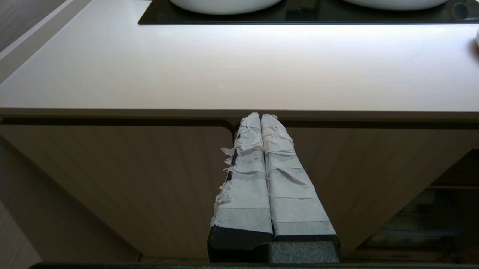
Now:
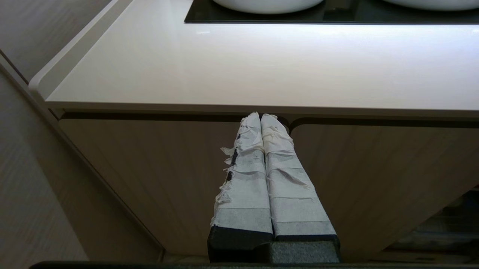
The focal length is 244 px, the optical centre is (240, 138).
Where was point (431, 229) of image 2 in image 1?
[404, 227]
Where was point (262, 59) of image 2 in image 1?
[214, 61]
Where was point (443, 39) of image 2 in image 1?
[398, 40]
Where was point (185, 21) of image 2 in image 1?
[140, 22]
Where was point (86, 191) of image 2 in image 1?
[45, 196]
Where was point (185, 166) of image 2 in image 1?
[142, 170]
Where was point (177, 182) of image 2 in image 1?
[138, 186]
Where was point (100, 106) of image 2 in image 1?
[42, 110]
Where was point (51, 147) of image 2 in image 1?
out of view
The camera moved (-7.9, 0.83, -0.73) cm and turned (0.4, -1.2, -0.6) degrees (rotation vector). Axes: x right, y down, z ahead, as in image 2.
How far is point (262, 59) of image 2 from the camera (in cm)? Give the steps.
Same point in image 1: (214, 61)
Lens distortion: small
With the camera's turn undone = (214, 61) rotated by (-0.4, 1.2, 0.6) degrees = (220, 63)
Parallax in x = 220 − 262 = -42 px
Pixels from centre = 220 − 240 = -20 px
Depth = (focal length × move right − pixels from centre × move ahead) ÷ parallax = (244 × (-7.9) − (-20) × (-0.73)) ÷ (-42) = (-1927.6 − 14.6) ÷ (-42) = -1942.2 ÷ (-42) = 46.2 cm
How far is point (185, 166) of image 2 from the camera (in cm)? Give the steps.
Same point in image 1: (142, 170)
Lens distortion: small
With the camera's turn undone = (142, 170) rotated by (-0.4, 1.2, 0.6) degrees = (147, 170)
Parallax in x = 147 − 185 = -38 px
Pixels from centre = 147 − 240 = -93 px
Depth = (focal length × move right − pixels from centre × move ahead) ÷ parallax = (244 × (-7.9) − (-93) × (-0.73)) ÷ (-38) = (-1927.6 − 67.89) ÷ (-38) = -1995.49 ÷ (-38) = 52.5 cm
